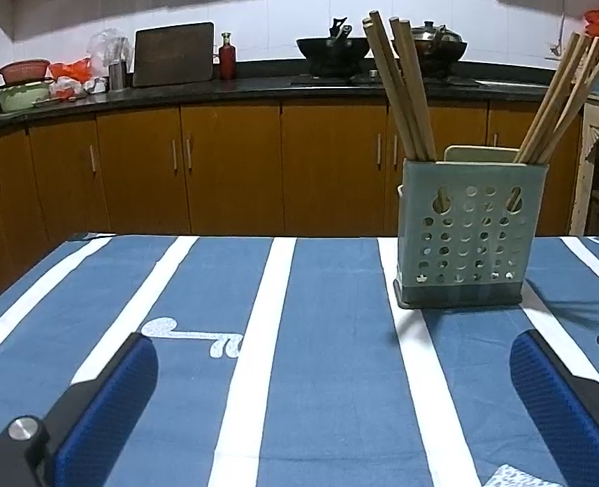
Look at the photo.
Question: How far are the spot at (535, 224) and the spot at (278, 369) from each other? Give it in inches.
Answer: 10.5

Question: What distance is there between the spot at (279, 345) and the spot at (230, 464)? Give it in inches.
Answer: 5.2

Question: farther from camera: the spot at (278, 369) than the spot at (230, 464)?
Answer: yes

